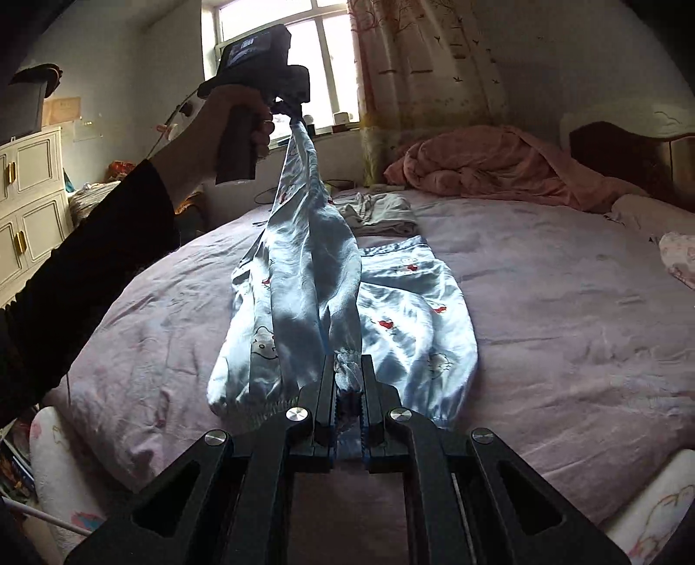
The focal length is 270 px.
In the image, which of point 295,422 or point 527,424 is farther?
point 527,424

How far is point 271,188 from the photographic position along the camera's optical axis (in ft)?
4.853

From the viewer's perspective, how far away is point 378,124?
1141 millimetres

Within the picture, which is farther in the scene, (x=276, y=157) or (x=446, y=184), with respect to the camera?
(x=276, y=157)

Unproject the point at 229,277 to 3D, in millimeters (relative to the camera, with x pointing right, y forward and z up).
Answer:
(-240, 504, 33)

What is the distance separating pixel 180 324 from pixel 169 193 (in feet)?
0.781

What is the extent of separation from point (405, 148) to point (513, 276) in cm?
105.0

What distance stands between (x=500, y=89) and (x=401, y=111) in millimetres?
605

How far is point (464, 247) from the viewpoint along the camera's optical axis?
460 millimetres

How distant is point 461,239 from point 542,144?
0.777m

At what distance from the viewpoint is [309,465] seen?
64 mm

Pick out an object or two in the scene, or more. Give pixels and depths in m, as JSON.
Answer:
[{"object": "pink bed sheet", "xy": [565, 296], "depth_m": 0.248}, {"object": "light blue satin pants", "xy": [404, 313], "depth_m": 0.246}]

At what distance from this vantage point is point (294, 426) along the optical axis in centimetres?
7.1

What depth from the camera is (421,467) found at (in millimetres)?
53

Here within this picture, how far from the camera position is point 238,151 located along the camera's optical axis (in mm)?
202

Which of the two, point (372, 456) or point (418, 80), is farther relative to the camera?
point (418, 80)

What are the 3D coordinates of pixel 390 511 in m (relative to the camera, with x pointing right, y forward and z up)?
(0.025, 0.114, -0.124)

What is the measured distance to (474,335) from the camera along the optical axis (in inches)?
8.97
